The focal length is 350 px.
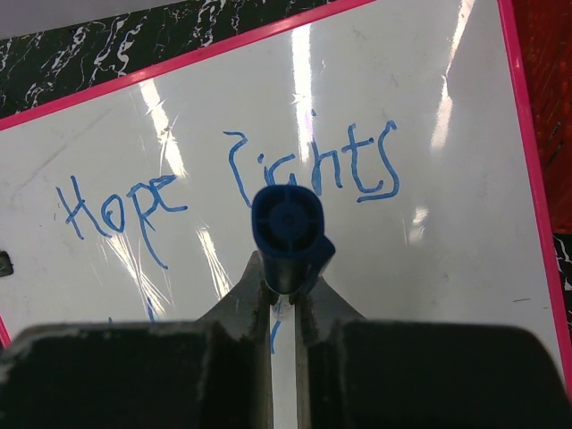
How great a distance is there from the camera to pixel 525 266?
187mm

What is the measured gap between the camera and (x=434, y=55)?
17.6 centimetres

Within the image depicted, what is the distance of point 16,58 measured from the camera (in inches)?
23.15

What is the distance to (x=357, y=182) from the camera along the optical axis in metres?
0.192

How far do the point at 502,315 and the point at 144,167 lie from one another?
0.221 meters

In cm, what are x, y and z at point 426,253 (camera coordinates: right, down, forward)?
(7.6, 1.9, 19.3)

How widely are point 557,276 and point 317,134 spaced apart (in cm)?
15.1

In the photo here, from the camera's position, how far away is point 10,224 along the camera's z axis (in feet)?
0.737

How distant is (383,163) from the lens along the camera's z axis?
7.41 inches

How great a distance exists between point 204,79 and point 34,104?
0.482 m

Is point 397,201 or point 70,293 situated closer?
point 397,201

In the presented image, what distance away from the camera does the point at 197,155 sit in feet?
0.660

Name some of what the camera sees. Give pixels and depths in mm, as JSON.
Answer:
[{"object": "blue-capped marker", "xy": [286, 234], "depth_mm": 64}]

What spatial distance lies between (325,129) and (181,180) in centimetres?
8.8

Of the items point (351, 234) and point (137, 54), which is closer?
point (351, 234)

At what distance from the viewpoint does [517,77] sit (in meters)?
0.173

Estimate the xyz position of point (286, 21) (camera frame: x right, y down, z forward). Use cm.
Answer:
(-0.2, -10.4, 18.3)

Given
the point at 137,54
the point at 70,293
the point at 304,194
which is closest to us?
the point at 304,194
